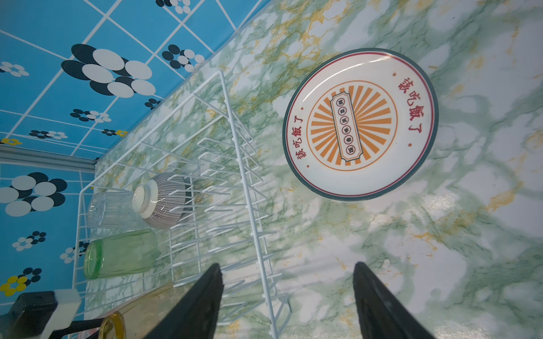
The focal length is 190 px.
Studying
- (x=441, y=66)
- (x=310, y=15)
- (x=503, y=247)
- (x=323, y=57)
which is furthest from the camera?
(x=310, y=15)

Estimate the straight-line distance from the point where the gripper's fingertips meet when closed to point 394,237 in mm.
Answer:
184

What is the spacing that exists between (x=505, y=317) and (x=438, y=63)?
0.26m

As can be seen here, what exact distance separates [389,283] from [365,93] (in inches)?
8.44

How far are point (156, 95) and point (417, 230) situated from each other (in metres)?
0.70

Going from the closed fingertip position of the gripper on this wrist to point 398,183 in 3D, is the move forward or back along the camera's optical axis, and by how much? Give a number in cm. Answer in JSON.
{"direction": "forward", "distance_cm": 10.2}

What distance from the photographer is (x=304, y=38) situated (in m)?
0.34

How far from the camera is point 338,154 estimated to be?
9.56 inches

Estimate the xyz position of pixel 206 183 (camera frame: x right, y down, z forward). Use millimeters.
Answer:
(-171, 38, 400)

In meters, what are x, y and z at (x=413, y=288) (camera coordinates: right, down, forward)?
(0.138, 0.128, 0.208)

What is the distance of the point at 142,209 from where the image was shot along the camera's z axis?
0.35 m

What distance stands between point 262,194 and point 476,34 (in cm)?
33.5

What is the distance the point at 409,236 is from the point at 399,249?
1.8 cm

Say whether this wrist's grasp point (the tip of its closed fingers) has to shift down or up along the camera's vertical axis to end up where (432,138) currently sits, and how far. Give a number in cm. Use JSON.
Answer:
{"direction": "up", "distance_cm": 7.5}

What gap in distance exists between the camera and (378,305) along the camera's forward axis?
6.9cm

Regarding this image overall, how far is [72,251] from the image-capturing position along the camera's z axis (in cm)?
64.7

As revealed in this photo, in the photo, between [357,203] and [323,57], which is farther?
[323,57]

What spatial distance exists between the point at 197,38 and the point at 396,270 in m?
0.58

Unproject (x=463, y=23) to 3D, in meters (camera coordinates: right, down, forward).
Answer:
(0.207, -0.157, 0.224)

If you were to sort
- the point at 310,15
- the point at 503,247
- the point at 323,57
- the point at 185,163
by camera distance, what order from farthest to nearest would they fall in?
the point at 185,163 → the point at 310,15 → the point at 323,57 → the point at 503,247

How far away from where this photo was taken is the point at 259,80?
373mm

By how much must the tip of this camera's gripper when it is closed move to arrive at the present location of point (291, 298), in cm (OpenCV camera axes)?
(0.7, 13.0, 17.6)

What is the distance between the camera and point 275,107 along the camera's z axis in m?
0.34

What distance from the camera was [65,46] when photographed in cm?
40.8

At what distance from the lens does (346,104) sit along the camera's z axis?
25.0 centimetres

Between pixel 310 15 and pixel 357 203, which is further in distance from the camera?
pixel 310 15

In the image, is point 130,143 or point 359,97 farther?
point 130,143
